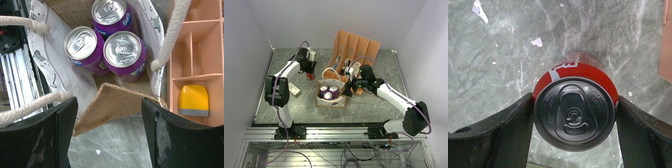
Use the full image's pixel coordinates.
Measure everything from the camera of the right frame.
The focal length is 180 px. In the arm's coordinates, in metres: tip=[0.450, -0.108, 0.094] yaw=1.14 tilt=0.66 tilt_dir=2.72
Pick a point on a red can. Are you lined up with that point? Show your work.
Red can: pixel (575, 107)
Going straight down, the gripper lands at: (579, 99)
Error right in the image ≈ -0.003 m
Error up in the image ≈ 0.005 m (measured in the arm's xy plane; from this camera angle, the point appears below the landing spot)
Image right, in the arm's axes = (cos(yaw), sin(yaw)) = (cos(1.14), sin(1.14)) = (0.418, 0.909)
Image up, in the arm's axes = (-sin(yaw), cos(yaw)) = (-0.909, 0.418)
Move = error right × image right + error up × image up = -0.003 × (0.418, 0.909) + 0.005 × (-0.909, 0.418) = (-0.006, -0.001) m
Goal = tip + move = (0.450, -0.108) + (-0.006, -0.001) = (0.444, -0.109) m
Distance to move = √((-0.006)² + (-0.001)²) = 0.006 m
Lined up (within 0.02 m)? 0.006 < 0.02, so yes
